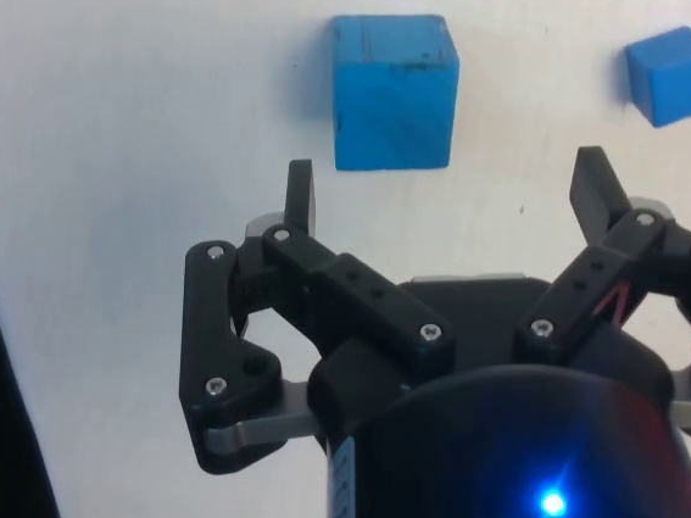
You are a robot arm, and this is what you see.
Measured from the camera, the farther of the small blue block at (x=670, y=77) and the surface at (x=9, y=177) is the surface at (x=9, y=177).
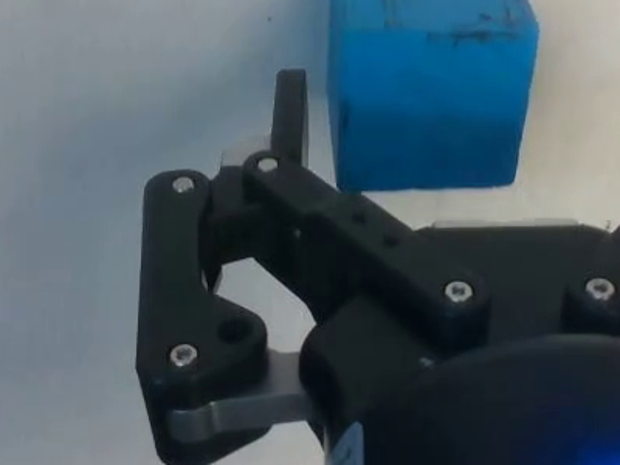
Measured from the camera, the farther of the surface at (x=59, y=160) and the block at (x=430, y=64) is the surface at (x=59, y=160).
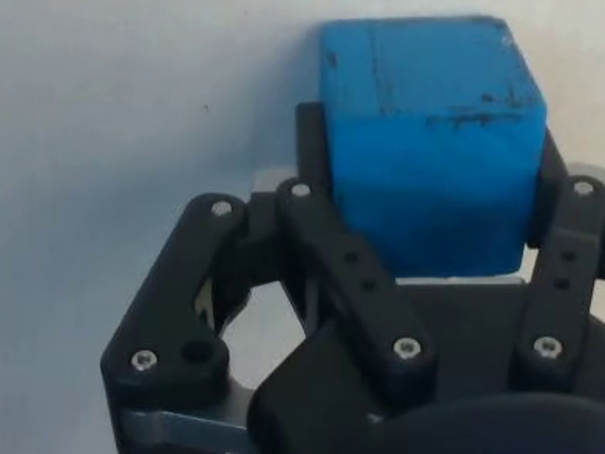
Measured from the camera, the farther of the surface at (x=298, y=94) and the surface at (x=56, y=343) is the surface at (x=56, y=343).
